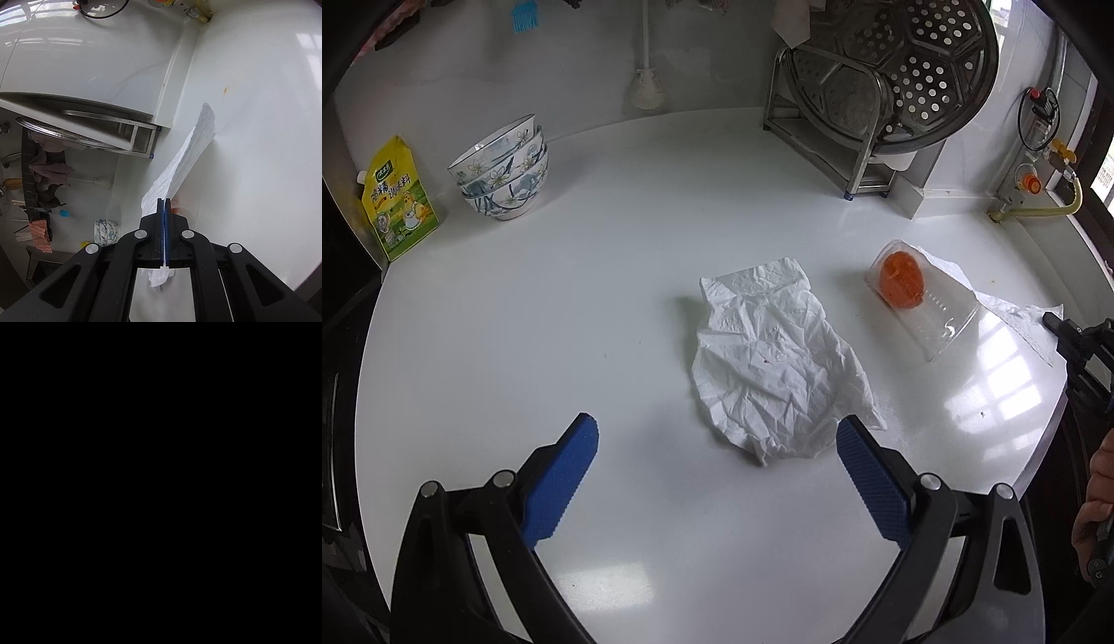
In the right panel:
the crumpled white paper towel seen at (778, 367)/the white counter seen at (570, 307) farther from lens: white counter
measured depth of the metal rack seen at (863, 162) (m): 0.27
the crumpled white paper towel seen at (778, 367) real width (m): 0.10
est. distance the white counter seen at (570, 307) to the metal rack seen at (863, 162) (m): 0.33
